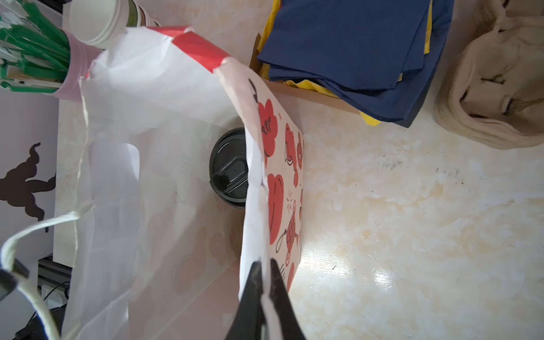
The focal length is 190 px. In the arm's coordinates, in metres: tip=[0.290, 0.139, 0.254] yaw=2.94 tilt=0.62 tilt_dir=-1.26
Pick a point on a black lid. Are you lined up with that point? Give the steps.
Black lid: pixel (227, 158)
Going straight down, the gripper lands at: (286, 236)
Offset right in the image: about -0.075 m
Offset up in the image: about 0.061 m
Image right, in the arm's axes = (cos(yaw), sin(yaw)) = (cos(2.94), sin(2.94)) = (-0.980, 0.200)
Image up, in the arm's axes = (-sin(yaw), cos(yaw)) = (-0.200, -0.980)
Move = offset right * image right + offset up * image up = -0.075 * (-0.980, 0.200) + 0.061 * (-0.200, -0.980) = (0.061, -0.075) m
New position = tip + move = (0.290, 0.139) + (0.061, -0.075) = (0.351, 0.064) m
Length of the move = sqrt(0.061^2 + (-0.075)^2) = 0.097 m
Lined up (within 0.02 m)? 0.097 >= 0.02, so no
